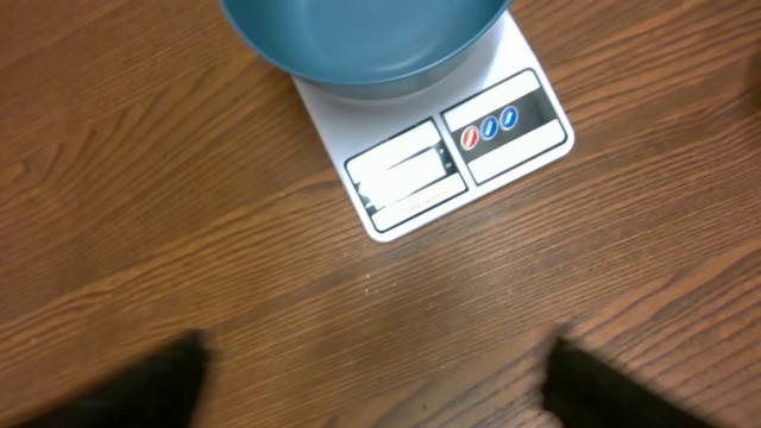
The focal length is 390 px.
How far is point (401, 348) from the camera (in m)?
0.267
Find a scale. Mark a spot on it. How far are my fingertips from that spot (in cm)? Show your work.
Where the fingertips would meet: at (378, 351), depth ≈ 9.5 cm
Scale: at (429, 148), depth ≈ 25.9 cm
Ahead = object depth - fingertip depth = 25.9 - 9.5 = 16.4 cm
Right of the fingertips ≈ 3.3 cm
Down from the fingertips ≈ -7.9 cm
Straight-line distance = sqrt(ahead^2 + right^2 + down^2) = sqrt(16.4^2 + 3.3^2 + (-7.9)^2) = 18.5 cm
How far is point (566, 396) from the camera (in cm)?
8.3
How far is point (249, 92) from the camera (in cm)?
30.1
